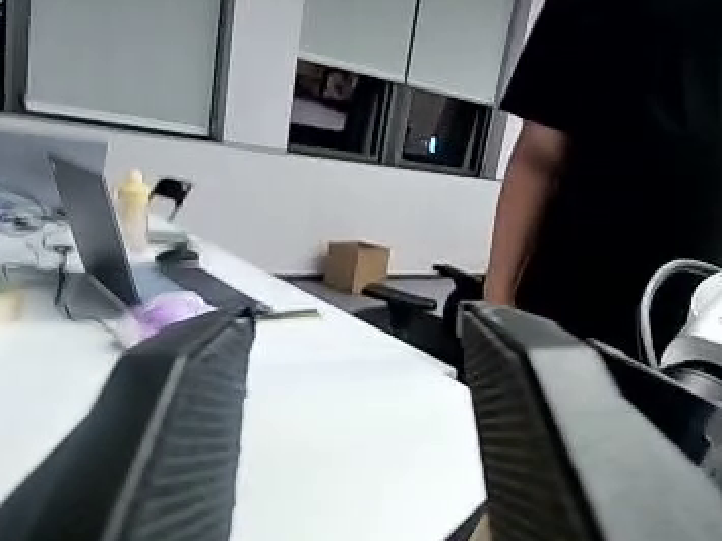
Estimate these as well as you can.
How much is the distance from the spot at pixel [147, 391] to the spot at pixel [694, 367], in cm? They're about 27.1 cm apart.
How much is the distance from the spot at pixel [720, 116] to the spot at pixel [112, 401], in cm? They're about 92.1 cm apart.
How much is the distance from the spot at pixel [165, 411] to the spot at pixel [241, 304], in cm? They're about 105.3 cm apart.
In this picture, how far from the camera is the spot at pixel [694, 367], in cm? Estimated at 27.8 cm.
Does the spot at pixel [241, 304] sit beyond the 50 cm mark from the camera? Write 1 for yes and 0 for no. 1
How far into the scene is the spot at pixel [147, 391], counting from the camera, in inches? The spot at pixel [147, 391] sits about 2.7 in away.
